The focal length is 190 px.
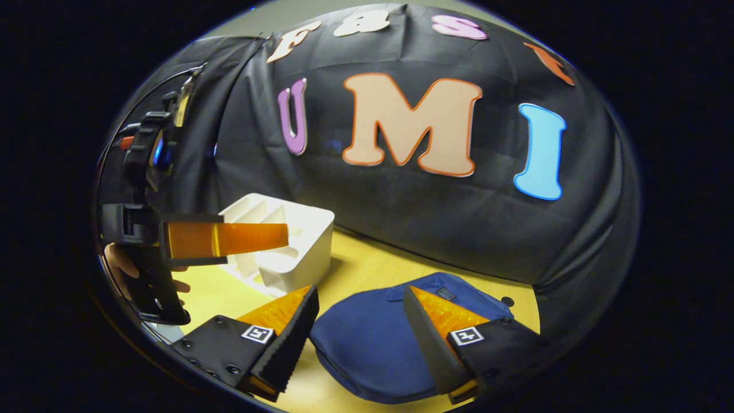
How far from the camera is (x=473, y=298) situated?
0.352 metres

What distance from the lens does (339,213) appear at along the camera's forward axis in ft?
2.145

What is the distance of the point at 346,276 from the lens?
49.9 cm

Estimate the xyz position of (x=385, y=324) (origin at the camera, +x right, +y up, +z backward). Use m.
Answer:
(0.034, -0.258, -0.302)

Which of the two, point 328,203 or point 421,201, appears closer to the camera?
point 421,201

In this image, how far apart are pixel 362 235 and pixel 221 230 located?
0.579m

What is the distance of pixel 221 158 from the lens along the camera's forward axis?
0.653 meters

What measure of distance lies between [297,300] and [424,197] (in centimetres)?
46.6

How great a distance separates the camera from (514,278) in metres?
0.471

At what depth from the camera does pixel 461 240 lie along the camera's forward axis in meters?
0.518

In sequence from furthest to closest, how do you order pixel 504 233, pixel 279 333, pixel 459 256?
1. pixel 459 256
2. pixel 504 233
3. pixel 279 333

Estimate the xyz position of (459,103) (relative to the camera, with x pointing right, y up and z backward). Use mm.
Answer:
(219, 295, -327)

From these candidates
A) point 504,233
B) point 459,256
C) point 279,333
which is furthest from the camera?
point 459,256

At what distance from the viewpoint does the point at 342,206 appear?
2.071 ft

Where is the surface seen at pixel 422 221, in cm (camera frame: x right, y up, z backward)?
(17.0, -3.3, -55.0)

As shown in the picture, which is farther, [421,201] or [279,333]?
[421,201]

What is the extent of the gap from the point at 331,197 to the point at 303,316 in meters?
0.544

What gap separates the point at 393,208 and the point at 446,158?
0.243 metres

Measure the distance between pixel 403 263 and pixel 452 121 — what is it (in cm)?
50.8

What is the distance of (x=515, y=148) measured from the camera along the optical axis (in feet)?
1.066

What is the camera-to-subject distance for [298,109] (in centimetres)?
46.4

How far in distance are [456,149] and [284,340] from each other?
1.619 ft

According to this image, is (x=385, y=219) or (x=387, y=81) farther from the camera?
(x=385, y=219)
